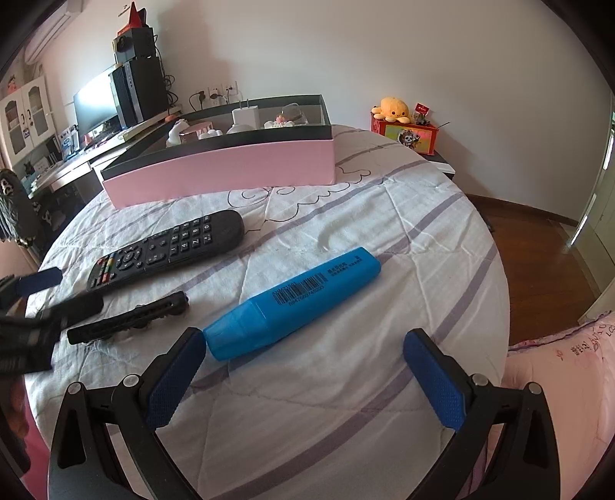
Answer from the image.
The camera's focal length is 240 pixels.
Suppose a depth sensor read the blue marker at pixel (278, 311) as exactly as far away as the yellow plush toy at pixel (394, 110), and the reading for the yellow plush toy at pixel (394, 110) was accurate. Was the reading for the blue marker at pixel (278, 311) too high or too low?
Too high
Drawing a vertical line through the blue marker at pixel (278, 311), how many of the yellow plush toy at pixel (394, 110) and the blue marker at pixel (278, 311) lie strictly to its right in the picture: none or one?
One
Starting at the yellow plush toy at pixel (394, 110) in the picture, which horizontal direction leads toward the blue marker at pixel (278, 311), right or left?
Left
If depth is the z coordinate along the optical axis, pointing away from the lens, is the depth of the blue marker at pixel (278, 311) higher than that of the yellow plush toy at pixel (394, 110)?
No
